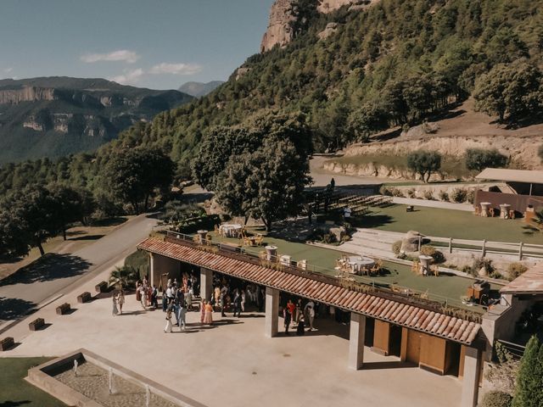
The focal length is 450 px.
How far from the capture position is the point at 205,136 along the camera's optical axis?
172 feet

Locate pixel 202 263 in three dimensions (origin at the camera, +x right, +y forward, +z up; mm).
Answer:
(-3935, 25594, -3404)

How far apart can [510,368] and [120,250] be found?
111 ft

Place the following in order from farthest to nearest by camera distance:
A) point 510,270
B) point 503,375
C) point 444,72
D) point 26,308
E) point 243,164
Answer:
point 444,72
point 243,164
point 26,308
point 510,270
point 503,375

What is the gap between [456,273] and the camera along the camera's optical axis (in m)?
23.9

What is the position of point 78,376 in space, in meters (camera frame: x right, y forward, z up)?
(-8.52, 19.84, -7.66)

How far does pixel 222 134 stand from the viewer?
50219mm

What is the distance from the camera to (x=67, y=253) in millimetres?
39969

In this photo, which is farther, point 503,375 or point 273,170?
point 273,170

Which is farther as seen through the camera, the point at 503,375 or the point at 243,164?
the point at 243,164

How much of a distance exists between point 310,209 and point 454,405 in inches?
856

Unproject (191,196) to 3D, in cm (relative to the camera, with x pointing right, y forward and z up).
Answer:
(-1113, 6244, 100)

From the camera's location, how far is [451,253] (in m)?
26.2

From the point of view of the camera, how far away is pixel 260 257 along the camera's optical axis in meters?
24.1

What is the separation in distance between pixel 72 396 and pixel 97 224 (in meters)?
42.5

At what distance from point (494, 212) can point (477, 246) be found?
9060 millimetres

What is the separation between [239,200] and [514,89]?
44694 mm

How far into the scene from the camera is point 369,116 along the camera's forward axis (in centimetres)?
7656

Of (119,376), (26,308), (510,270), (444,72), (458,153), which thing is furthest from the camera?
(444,72)

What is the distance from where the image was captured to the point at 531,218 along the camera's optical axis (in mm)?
31641

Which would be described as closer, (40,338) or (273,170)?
(40,338)

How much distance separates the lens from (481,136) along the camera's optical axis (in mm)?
60000

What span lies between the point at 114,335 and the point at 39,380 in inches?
185
